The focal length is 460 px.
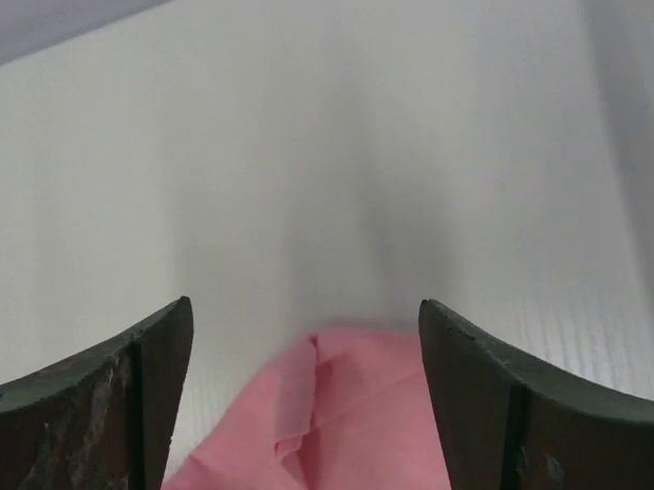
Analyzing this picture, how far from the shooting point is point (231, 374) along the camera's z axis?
0.224 metres

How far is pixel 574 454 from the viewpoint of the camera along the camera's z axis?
0.205ft

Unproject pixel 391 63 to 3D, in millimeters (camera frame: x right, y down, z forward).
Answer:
(31, -87, 221)

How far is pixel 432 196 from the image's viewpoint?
0.684 ft

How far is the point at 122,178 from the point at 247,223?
83 mm

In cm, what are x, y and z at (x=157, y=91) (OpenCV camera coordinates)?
(-9.5, -8.6, 25.3)

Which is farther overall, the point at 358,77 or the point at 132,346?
the point at 358,77

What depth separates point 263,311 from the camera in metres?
0.224

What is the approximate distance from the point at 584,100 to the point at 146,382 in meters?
0.201

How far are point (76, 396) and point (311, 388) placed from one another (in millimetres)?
148

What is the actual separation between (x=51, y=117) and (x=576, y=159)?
0.287 meters

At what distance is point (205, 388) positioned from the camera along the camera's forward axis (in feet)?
0.745

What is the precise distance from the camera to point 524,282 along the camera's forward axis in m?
0.195

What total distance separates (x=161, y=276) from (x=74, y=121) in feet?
0.368

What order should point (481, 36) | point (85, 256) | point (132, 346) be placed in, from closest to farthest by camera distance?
point (132, 346) < point (481, 36) < point (85, 256)

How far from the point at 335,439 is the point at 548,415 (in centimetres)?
15.5

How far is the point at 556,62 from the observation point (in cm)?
20.1

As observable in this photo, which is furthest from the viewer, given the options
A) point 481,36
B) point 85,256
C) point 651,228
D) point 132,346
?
point 85,256

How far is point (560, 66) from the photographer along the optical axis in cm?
20.1

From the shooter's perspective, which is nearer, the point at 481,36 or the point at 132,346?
the point at 132,346

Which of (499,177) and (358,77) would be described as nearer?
(499,177)

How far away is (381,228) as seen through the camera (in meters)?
0.213

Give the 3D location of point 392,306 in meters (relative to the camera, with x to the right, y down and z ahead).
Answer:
(0.029, 0.028, 0.208)
